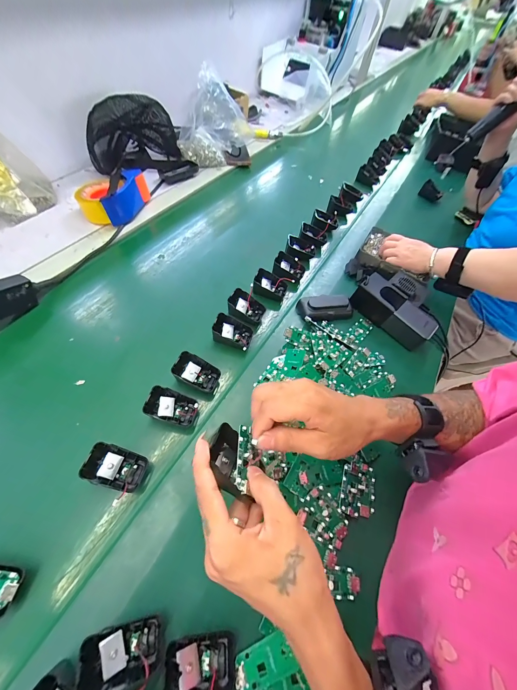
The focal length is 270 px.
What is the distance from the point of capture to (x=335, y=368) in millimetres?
445

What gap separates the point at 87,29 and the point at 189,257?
1343 millimetres

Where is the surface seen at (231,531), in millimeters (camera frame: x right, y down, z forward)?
(-20, 134, 196)

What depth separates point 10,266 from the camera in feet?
1.730

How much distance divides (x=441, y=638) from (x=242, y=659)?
19.3 centimetres

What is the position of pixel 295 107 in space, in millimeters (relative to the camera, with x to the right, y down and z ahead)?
(150, -975, 1117)

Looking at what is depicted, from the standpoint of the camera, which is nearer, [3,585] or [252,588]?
[252,588]

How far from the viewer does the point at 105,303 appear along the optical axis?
0.499m

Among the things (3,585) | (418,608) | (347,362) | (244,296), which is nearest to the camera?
(418,608)

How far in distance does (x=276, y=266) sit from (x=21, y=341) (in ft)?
1.588

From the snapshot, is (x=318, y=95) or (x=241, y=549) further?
(x=318, y=95)

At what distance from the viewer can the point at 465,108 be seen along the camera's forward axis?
1366 millimetres

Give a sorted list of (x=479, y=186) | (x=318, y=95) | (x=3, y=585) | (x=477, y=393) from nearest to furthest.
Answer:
(x=3, y=585), (x=477, y=393), (x=479, y=186), (x=318, y=95)

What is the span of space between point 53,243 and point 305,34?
4.680 ft

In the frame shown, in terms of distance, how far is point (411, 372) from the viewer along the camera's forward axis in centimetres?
50.1

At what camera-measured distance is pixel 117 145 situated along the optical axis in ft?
2.448

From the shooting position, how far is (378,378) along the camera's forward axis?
46.8 cm

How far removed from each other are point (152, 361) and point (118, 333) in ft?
0.280

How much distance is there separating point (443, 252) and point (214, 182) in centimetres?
65.7

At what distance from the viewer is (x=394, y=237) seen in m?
0.610

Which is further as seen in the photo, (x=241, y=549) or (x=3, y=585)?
(x=3, y=585)

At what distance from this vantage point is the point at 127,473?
0.345 m

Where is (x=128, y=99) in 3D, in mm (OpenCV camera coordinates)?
(-324, -610, 675)
